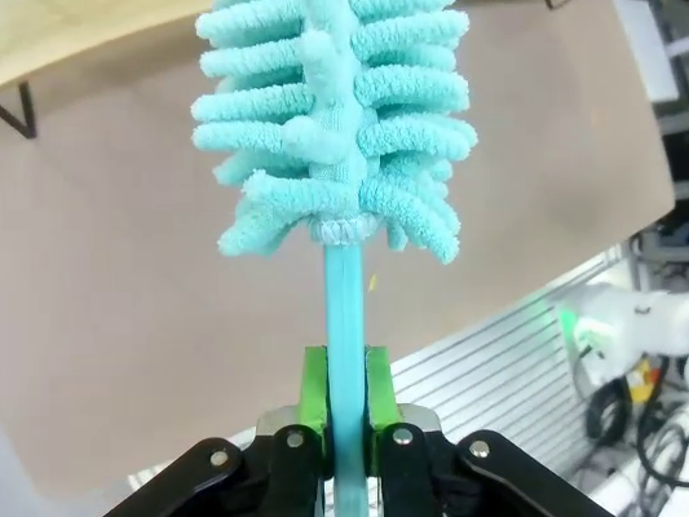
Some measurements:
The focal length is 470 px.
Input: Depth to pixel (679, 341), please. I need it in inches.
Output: Roughly 26.2 inches.
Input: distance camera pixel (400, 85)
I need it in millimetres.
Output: Roughly 102 millimetres.
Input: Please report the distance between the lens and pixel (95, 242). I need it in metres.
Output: The depth is 0.487 metres.
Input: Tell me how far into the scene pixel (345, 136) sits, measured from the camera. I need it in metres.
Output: Roughly 0.101 metres from the viewpoint.
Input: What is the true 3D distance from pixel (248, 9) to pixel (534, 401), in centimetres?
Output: It's about 93.1 centimetres.
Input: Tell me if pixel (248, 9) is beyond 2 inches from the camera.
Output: yep
